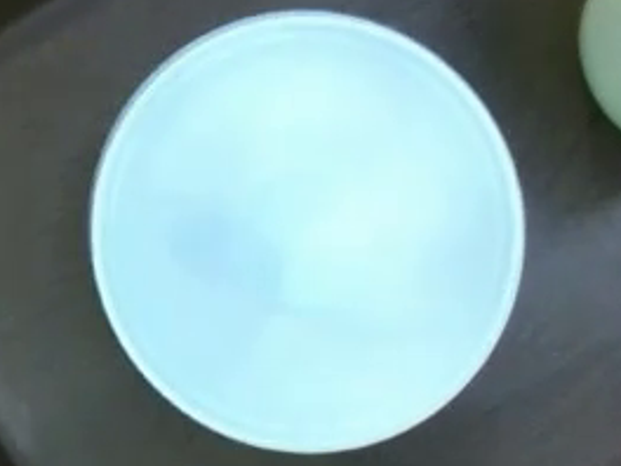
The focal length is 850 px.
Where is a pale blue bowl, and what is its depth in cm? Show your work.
Pixel: (309, 196)
Endpoints: (308, 12), (308, 453)
Size in pixels = 453 - 12 = 441 px
Physical size ≈ 12.5 cm
Distance = focal length * physical size / size in pixels = 850 * 12.5 / 441 = 24.1 cm
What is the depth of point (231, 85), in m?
0.242
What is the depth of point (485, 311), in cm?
23.4
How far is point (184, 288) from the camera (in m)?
0.247
